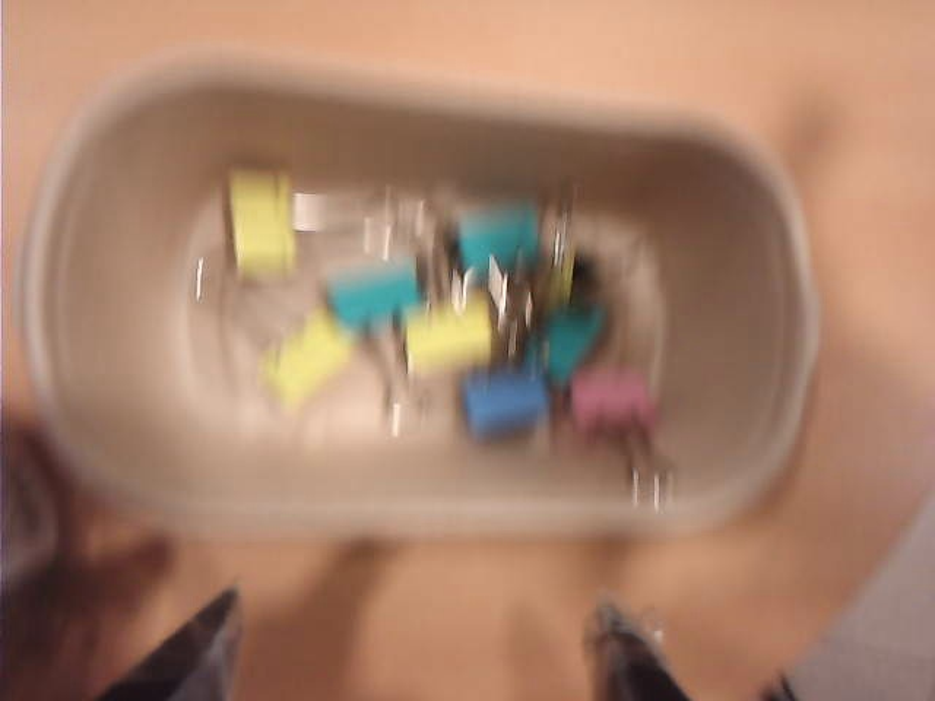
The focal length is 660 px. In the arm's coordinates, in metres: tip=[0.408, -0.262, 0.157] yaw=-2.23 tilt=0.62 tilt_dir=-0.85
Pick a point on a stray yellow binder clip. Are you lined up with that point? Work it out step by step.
Stray yellow binder clip: at (260, 196)
Going straight down, the gripper lands at: (402, 538)
Error right in the image ≈ -0.042 m
Error up in the image ≈ 0.089 m
Image right, in the arm's axes = (cos(yaw), sin(yaw)) = (cos(-2.23), sin(-2.23)) = (-0.612, -0.790)
Image up, in the arm's axes = (-sin(yaw), cos(yaw)) = (0.790, -0.612)
Move = error right · image right + error up · image up = -0.042 · (-0.612, -0.790) + 0.089 · (0.790, -0.612) = (0.096, -0.021) m
Target = tip + move = (0.408, -0.262) + (0.096, -0.021) = (0.504, -0.283) m
Length of the move = √(0.096² + (-0.021)²) = 0.098 m
Lined up (within 0.02 m)? 0.098 ≥ 0.02, so no
